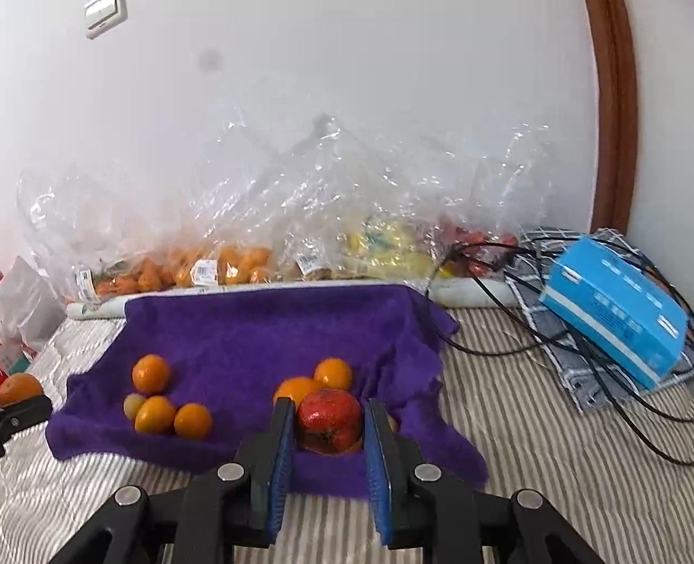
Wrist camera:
[request] Okay, how far behind pixel column 523, row 486 does pixel column 496, row 243 sit?
[reply] 18.5 centimeters
[request] Pick the farther one: pixel column 248, row 155 or the towel at column 256, row 333.
[reply] pixel column 248, row 155
[request] I'd like the distance from the camera to pixel column 66, row 408.
[reply] 23.2 centimeters
[request] Distance of pixel column 531, row 228 from the lens?
[reply] 47.0 centimeters
